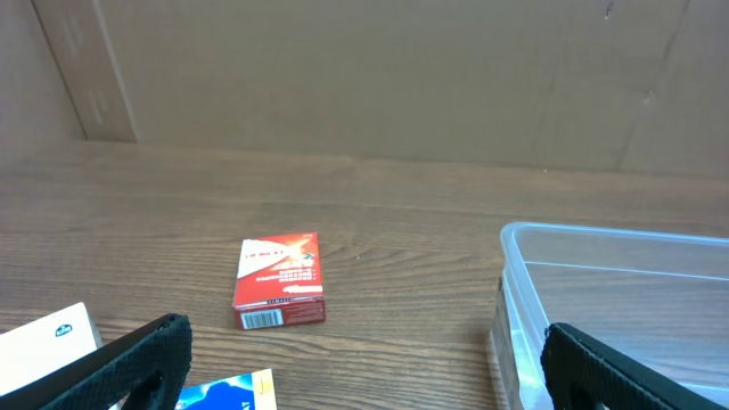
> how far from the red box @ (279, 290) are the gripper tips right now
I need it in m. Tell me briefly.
Approximately 0.215 m.
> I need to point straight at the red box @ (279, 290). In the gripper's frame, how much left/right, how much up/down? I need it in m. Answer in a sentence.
It's 0.069 m left and 0.119 m down.
